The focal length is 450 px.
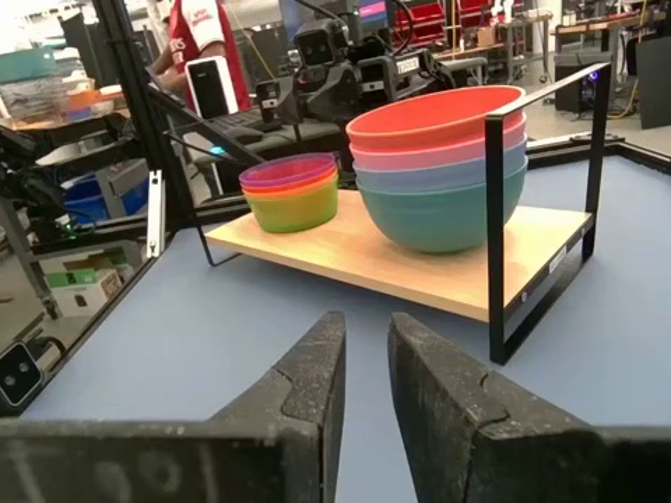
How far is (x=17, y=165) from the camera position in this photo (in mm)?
734

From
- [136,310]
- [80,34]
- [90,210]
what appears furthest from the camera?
[80,34]

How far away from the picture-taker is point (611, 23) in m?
3.424

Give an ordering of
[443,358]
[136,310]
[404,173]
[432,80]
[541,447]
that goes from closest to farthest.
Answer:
1. [541,447]
2. [443,358]
3. [404,173]
4. [136,310]
5. [432,80]

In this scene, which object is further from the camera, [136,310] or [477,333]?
[136,310]

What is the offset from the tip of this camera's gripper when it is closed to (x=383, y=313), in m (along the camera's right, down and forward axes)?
(0.036, 0.039, 0.311)

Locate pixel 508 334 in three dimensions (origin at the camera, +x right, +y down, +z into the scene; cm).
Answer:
(13.7, 6.6, 36.0)

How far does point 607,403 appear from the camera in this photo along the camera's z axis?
0.281 meters

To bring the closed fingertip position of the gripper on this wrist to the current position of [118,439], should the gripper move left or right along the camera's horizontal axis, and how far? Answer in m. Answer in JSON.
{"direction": "left", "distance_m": 0.025}

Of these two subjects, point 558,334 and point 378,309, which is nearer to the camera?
point 558,334

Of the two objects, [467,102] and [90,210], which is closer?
[467,102]

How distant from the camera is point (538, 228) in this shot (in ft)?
1.359

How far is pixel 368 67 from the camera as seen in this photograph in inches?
21.94

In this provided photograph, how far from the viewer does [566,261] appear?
1.452 ft

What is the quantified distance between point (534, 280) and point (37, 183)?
0.792 metres

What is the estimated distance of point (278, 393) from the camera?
6.6 centimetres

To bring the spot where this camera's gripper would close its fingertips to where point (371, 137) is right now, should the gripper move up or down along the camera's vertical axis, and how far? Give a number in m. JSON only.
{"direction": "up", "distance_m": 0.107}

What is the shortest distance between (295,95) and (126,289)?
33.7 centimetres

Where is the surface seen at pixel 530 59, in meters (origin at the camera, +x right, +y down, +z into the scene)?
(1.816, -1.793, 4.221)

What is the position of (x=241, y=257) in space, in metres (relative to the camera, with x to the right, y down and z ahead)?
(-0.129, 0.009, 0.614)

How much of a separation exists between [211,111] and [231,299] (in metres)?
1.453

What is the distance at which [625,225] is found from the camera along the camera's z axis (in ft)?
1.601

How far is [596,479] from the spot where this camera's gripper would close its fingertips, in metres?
0.075

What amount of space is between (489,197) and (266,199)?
0.302 meters

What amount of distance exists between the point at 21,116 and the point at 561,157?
2.424 meters

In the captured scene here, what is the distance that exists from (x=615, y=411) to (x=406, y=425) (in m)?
0.254

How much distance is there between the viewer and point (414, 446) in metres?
0.082
